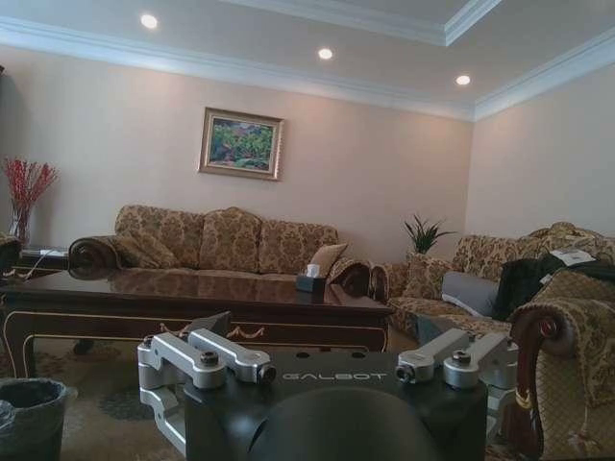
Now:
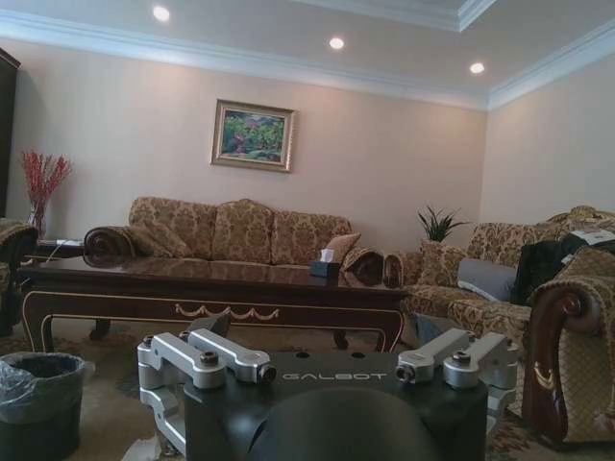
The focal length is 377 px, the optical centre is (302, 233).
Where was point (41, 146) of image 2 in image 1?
[26, 153]
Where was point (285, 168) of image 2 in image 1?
[274, 176]
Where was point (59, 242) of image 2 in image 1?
[43, 252]
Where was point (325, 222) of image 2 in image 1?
[312, 231]
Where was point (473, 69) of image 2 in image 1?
[459, 81]
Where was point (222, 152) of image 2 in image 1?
[210, 160]
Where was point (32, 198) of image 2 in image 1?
[15, 206]
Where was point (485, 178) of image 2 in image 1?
[471, 187]
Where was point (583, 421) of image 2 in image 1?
[558, 440]
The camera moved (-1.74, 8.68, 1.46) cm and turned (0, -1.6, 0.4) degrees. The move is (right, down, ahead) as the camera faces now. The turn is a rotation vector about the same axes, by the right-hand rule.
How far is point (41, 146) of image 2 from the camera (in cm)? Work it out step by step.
Same point in image 1: (26, 153)
Lens distortion: small
With the camera's turn undone = (26, 153) rotated by (0, 1.6, -0.4) degrees = (41, 156)
Disparity in y = 156 - 146 = 10 px
Pixels from centre = 156 - 233 = -77 px
Depth = (focal length * move down - pixels from centre * move ahead) / disparity = (377 * 8.68 - (-77) * 1.46) / 10 = (3272.36 - (-112.42)) / 10 = 3384.78 / 10 = 338.5 cm
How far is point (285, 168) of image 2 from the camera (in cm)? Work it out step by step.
Same point in image 1: (274, 176)
Lens distortion: small
With the camera's turn undone = (274, 176) rotated by (0, 1.6, -0.4) degrees = (284, 176)
Disparity in y = 176 - 168 = 8 px, too small to triangulate
Depth: about 376.8 cm
